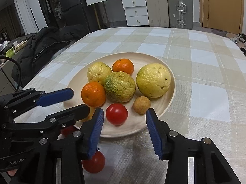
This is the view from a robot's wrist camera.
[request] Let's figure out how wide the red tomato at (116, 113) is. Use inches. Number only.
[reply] 1.2
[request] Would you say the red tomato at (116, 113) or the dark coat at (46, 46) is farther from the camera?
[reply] dark coat
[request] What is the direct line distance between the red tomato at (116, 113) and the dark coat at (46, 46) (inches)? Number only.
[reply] 29.2
